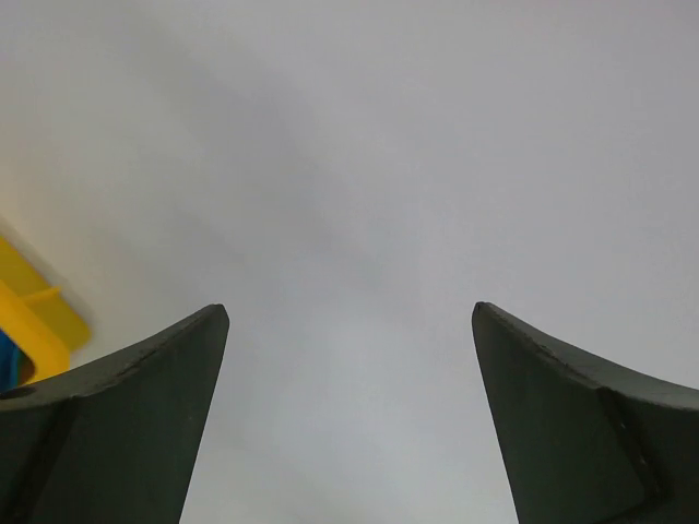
If you stretched a string from the point at (x=555, y=469) straight to the point at (x=205, y=46), how long would it be?

Close to 0.274 metres.

What depth does the camera see the point at (x=198, y=88) at?

It's about 0.259 metres away.

How far do you reckon the point at (x=198, y=88) is from the point at (x=21, y=290)?

About 0.160 metres apart.

camera to the point at (x=205, y=46) longer than camera to the point at (x=218, y=326)? Return a boolean.

True

Which is closer to where the photo was taken from, the point at (x=145, y=102) or the point at (x=555, y=469)?

The point at (x=555, y=469) sits closer.

Given 0.1 metres, is the point at (x=359, y=357) nearer the camera than that? Return a boolean.

False

How far does the point at (x=145, y=102) sit from the point at (x=218, y=326)?

roughly 0.187 metres

